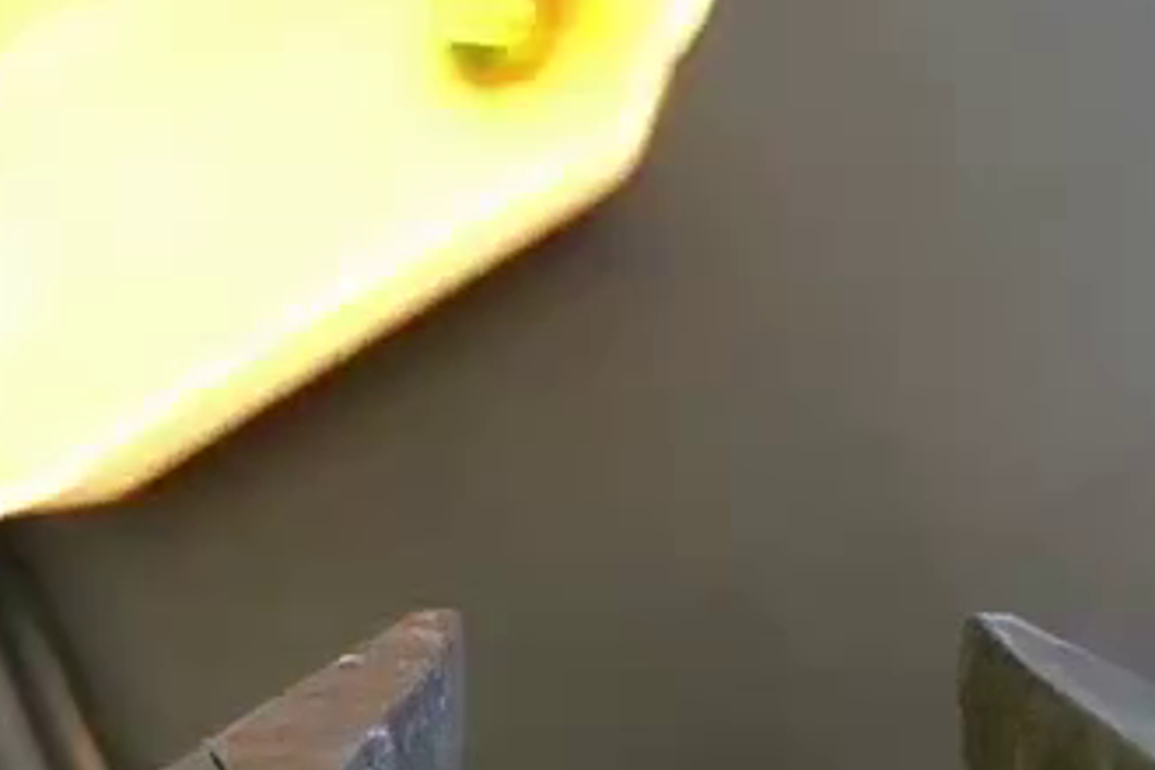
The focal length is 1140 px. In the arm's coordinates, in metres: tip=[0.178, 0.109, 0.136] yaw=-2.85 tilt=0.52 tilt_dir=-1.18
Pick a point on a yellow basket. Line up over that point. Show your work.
Yellow basket: pixel (40, 120)
Where the gripper would land: (660, 667)
Gap right in the image ~ -0.153 m
Gap up in the image ~ 0.135 m
Image right, in the arm's axes = (cos(yaw), sin(yaw)) = (cos(-2.85), sin(-2.85)) = (-0.958, -0.287)
Image up, in the arm's axes = (-sin(yaw), cos(yaw)) = (0.287, -0.958)
Move = gap right * image right + gap up * image up = -0.153 * (-0.958, -0.287) + 0.135 * (0.287, -0.958) = (0.185, -0.085) m
Target = tip + move = (0.178, 0.109) + (0.185, -0.085) = (0.363, 0.024) m
Length of the move = sqrt(0.185**2 + (-0.085)**2) = 0.204 m
Already lined up (within 0.02 m)? 0.204 >= 0.02, so no
